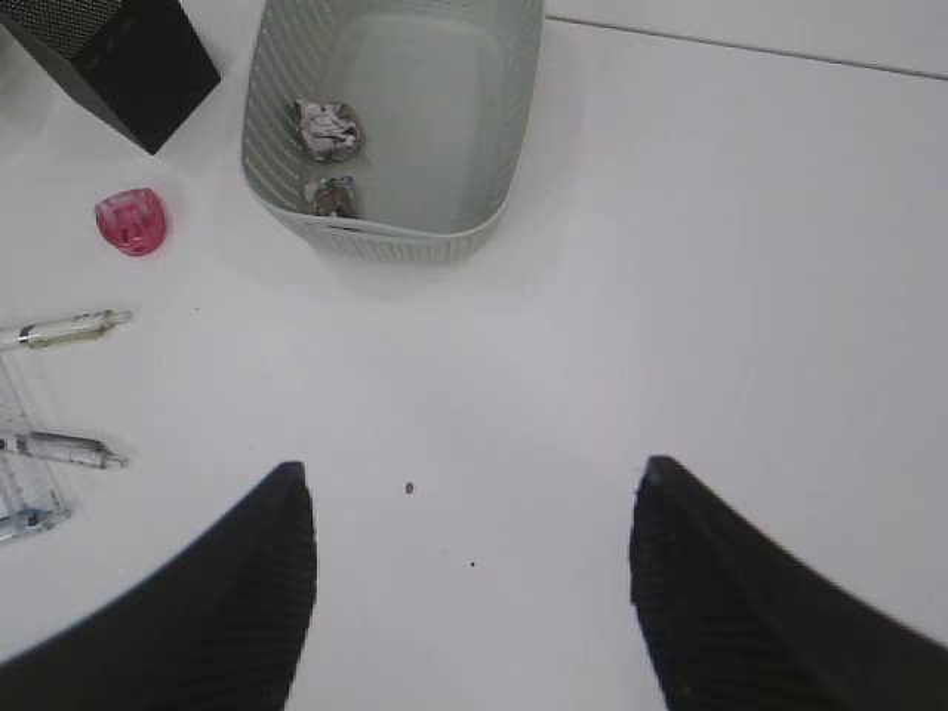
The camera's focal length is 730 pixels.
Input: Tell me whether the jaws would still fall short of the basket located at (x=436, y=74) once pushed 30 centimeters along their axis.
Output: yes
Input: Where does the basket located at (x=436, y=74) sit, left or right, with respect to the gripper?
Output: left
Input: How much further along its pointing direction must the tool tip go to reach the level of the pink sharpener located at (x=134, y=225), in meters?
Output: 0.349 meters
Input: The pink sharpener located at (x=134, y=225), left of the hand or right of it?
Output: left
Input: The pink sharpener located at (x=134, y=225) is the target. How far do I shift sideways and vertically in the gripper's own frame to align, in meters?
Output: 0.203 meters to the left, 0.059 meters down
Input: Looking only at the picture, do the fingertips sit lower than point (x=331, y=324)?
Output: yes
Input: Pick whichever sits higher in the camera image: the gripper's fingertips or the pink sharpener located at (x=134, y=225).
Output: the pink sharpener located at (x=134, y=225)
